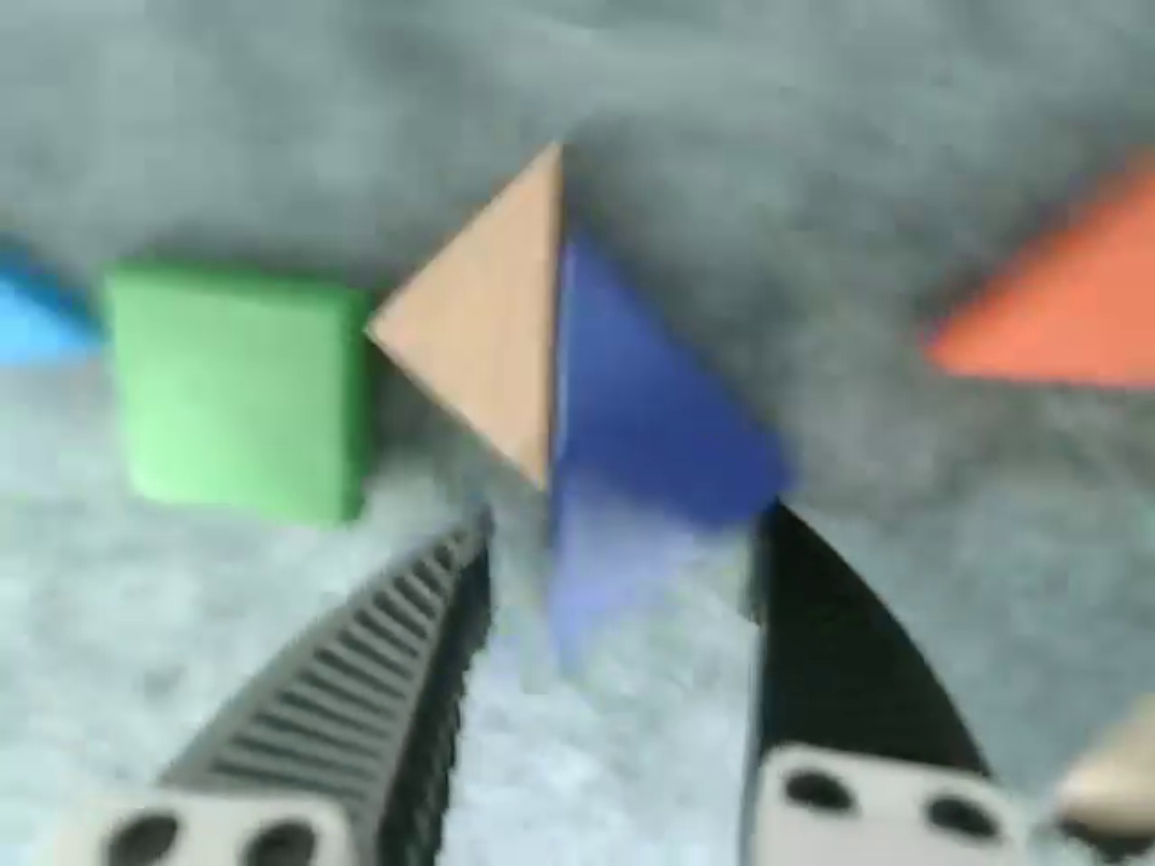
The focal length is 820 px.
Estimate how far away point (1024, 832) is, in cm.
6.9
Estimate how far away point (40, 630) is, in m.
0.14
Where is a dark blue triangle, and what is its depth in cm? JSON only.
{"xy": [641, 408], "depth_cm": 11.3}
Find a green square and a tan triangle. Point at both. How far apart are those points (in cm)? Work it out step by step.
Green square: at (235, 388), depth ≈ 11.2 cm
Tan triangle: at (486, 334), depth ≈ 10.9 cm
Gap across the image ≈ 3.5 cm
Depth gap = 11.2 − 10.9 = 0.3 cm
Distance = √(gap across the image² + depth gap²) = √(3.5² + 0.3²) = 3.5 cm
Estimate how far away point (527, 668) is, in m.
0.14
